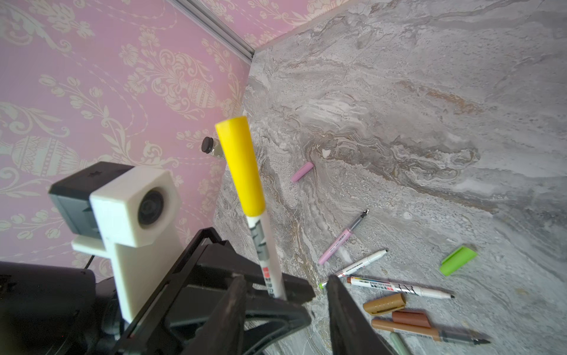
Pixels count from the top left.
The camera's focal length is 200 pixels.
Find the distance between the pink cap near 302,172 and the camera. Answer in a sentence.
Answer:
The camera sees the pink cap near 302,172 at a depth of 42.2 centimetres.
How far from the camera would you say the brown cap near 384,304 is? Answer in a sentence.
Answer:
Measured from the camera, the brown cap near 384,304 is 27.2 centimetres away.
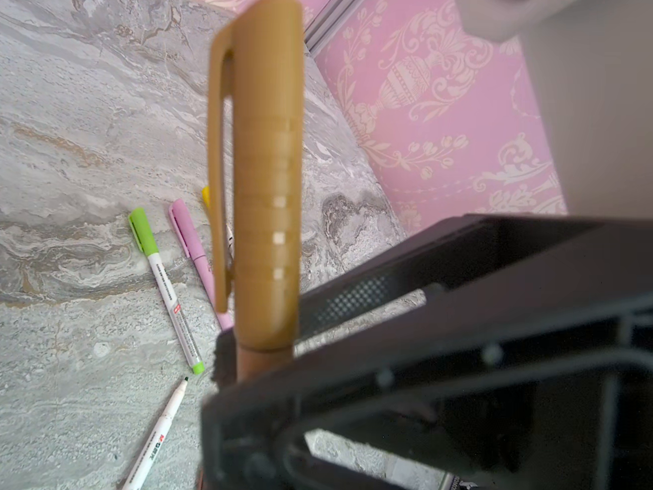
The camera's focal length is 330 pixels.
Find the distance between the ochre clip cap near 261,163 and the camera. Answer in a sentence.
Answer:
The camera sees the ochre clip cap near 261,163 at a depth of 5.7 centimetres.
How far from the camera would you say the pink pen near 193,251 is? Answer in a sentence.
Answer:
Measured from the camera, the pink pen near 193,251 is 29.4 centimetres away.
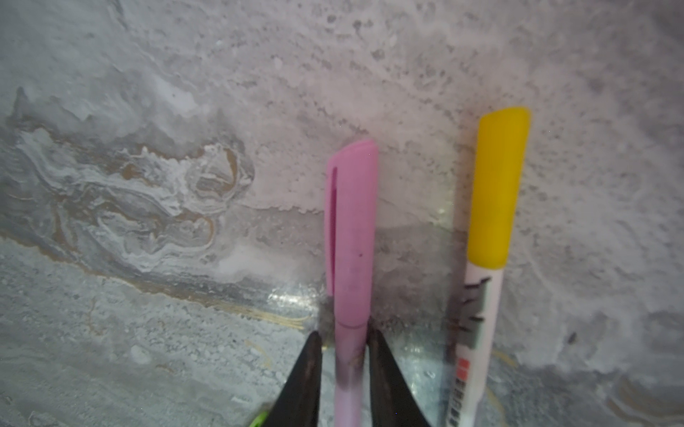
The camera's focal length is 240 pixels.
Find the distance between the pink pen near 351,228 and the camera. Answer in a sentence.
Answer:
The camera sees the pink pen near 351,228 at a depth of 7.6 centimetres.
How far from the camera would you say the yellow-capped pen near 496,193 is? Answer in a sentence.
Answer:
Measured from the camera, the yellow-capped pen near 496,193 is 6.7 centimetres away.
